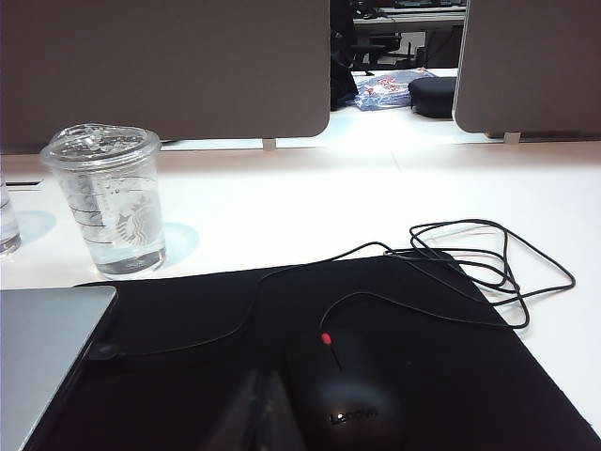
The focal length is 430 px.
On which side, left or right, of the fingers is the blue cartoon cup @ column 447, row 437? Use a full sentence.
I don't see a blue cartoon cup.
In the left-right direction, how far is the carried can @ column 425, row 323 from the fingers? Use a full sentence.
I don't see a carried can.
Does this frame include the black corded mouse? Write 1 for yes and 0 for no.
1
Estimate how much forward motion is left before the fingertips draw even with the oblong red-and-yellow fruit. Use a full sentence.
I can't find the oblong red-and-yellow fruit in this picture.
